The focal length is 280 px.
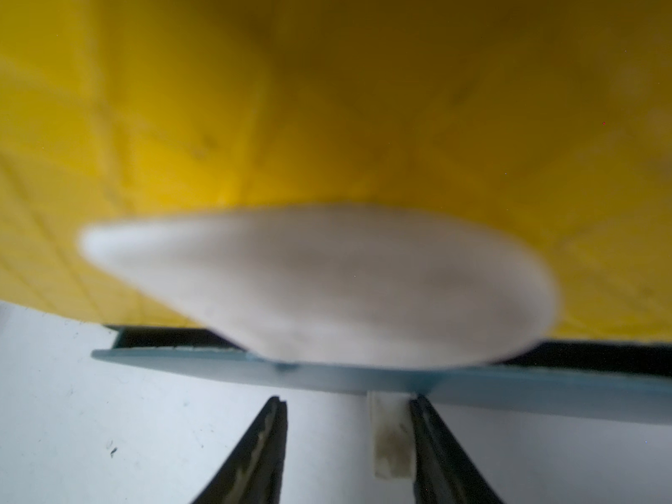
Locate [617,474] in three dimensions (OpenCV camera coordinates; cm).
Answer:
(9.9, 7.3, 9.8)

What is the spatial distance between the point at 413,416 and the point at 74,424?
0.622 feet

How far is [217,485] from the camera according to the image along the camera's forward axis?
0.209 feet

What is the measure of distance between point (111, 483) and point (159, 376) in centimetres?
4.7

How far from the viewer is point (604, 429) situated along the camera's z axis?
0.103 meters

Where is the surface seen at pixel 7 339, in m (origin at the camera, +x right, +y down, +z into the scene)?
(-0.230, 0.057, 0.202)

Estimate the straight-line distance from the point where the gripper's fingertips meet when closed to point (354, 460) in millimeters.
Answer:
40

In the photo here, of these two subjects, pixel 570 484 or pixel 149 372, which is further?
pixel 149 372

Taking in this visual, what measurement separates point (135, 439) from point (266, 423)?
0.376 ft

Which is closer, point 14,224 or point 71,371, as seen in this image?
point 14,224

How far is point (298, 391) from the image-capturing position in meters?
0.137

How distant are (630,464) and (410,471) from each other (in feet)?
0.276

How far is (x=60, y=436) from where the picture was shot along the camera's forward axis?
0.520 feet

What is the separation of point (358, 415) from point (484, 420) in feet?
0.168

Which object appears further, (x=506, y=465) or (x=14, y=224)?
(x=506, y=465)

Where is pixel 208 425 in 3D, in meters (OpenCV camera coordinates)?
(-0.063, 0.080, 0.141)

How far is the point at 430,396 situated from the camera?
0.103m

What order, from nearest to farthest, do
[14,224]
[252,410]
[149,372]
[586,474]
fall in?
[14,224] → [586,474] → [252,410] → [149,372]

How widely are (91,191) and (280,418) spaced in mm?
73

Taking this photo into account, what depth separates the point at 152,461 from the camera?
0.140m

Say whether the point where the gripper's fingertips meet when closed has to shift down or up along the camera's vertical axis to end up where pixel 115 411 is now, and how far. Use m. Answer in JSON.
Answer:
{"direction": "down", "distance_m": 0.031}

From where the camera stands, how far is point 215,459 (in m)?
0.133

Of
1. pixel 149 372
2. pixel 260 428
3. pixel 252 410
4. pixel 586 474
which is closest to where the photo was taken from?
pixel 260 428

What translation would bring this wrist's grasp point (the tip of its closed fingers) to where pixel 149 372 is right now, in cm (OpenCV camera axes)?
(-10.8, 1.4, 6.7)

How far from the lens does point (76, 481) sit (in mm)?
146

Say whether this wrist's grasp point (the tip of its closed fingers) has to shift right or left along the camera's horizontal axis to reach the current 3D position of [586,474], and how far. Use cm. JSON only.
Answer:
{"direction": "right", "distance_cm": 8.7}

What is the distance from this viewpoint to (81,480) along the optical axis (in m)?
0.145
